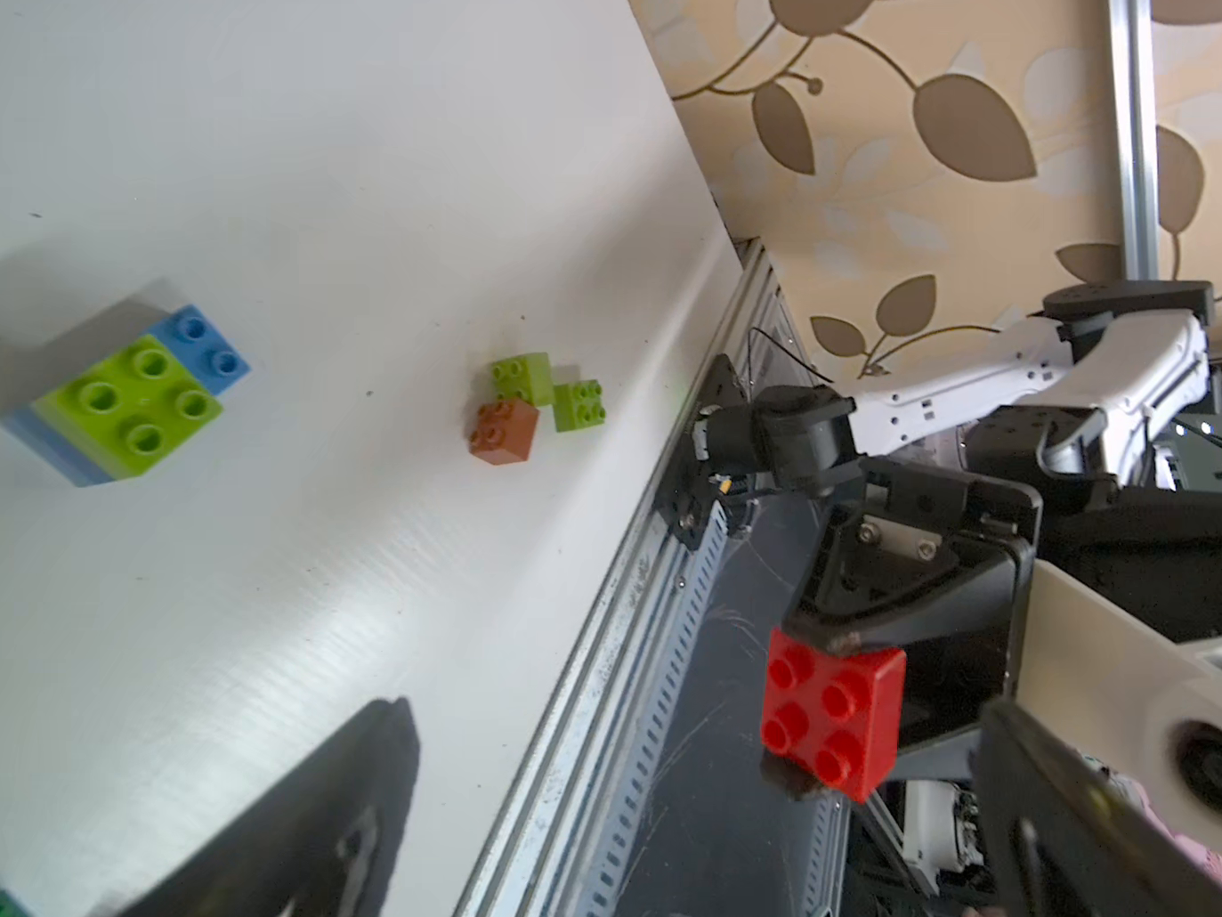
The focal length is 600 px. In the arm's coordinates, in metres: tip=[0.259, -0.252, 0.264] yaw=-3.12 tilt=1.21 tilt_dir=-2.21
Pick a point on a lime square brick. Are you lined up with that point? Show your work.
Lime square brick: at (137, 404)
Going straight down, the gripper lands at: (122, 677)
Error right in the image ≈ -0.034 m, after correcting for the viewing angle (in raw pixels, the point is right of the landing spot)
Error up in the image ≈ 0.078 m
Image right, in the arm's axes = (cos(yaw), sin(yaw)) = (cos(-3.12), sin(-3.12)) = (-1.000, -0.022)
Image up, in the arm's axes = (-sin(yaw), cos(yaw)) = (0.022, -1.000)
Move = error right × image right + error up × image up = -0.034 × (-1.000, -0.022) + 0.078 × (0.022, -1.000) = (0.036, -0.077) m
New position = tip + move = (0.259, -0.252) + (0.036, -0.077) = (0.295, -0.329) m
Length of the move = √(0.036² + (-0.077)²) = 0.085 m
Lined up (within 0.02 m)? 0.085 ≥ 0.02, so no
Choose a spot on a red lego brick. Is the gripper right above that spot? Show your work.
Red lego brick: at (831, 701)
Going straight down, the gripper lands at: (122, 677)
Error right in the image ≈ 0.072 m
Error up in the image ≈ -0.002 m
Image right, in the arm's axes = (cos(yaw), sin(yaw)) = (cos(-3.12), sin(-3.12)) = (-1.000, -0.022)
Image up, in the arm's axes = (-sin(yaw), cos(yaw)) = (0.022, -1.000)
Move = error right × image right + error up × image up = 0.072 × (-1.000, -0.022) + (-0.002) × (0.022, -1.000) = (-0.072, 0.000) m
New position = tip + move = (0.259, -0.252) + (-0.072, 0.000) = (0.187, -0.252) m
Length of the move = √((-0.072)² + 0.000²) = 0.072 m
Lined up (within 0.02 m)? 0.072 ≥ 0.02, so no
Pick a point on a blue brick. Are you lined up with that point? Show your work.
Blue brick: at (184, 330)
Going straight down, the gripper lands at: (122, 677)
Error right in the image ≈ -0.019 m, after correcting for the viewing angle (in raw pixels, the point is right of the landing spot)
Error up in the image ≈ 0.116 m
Image right, in the arm's axes = (cos(yaw), sin(yaw)) = (cos(-3.12), sin(-3.12)) = (-1.000, -0.022)
Image up, in the arm's axes = (-sin(yaw), cos(yaw)) = (0.022, -1.000)
Move = error right × image right + error up × image up = -0.019 × (-1.000, -0.022) + 0.116 × (0.022, -1.000) = (0.022, -0.116) m
New position = tip + move = (0.259, -0.252) + (0.022, -0.116) = (0.281, -0.368) m
Length of the move = √(0.022² + (-0.116)²) = 0.118 m
Lined up (within 0.02 m)? 0.118 ≥ 0.02, so no
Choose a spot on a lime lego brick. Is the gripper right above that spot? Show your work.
Lime lego brick: at (582, 411)
Going straight down, the gripper lands at: (122, 677)
Error right in the image ≈ 0.201 m
Error up in the image ≈ 0.149 m
Image right, in the arm's axes = (cos(yaw), sin(yaw)) = (cos(-3.12), sin(-3.12)) = (-1.000, -0.022)
Image up, in the arm's axes = (-sin(yaw), cos(yaw)) = (0.022, -1.000)
Move = error right × image right + error up × image up = 0.201 × (-1.000, -0.022) + 0.149 × (0.022, -1.000) = (-0.198, -0.153) m
New position = tip + move = (0.259, -0.252) + (-0.198, -0.153) = (0.061, -0.405) m
Length of the move = √((-0.198)² + (-0.153)²) = 0.250 m
Lined up (within 0.02 m)? 0.250 ≥ 0.02, so no
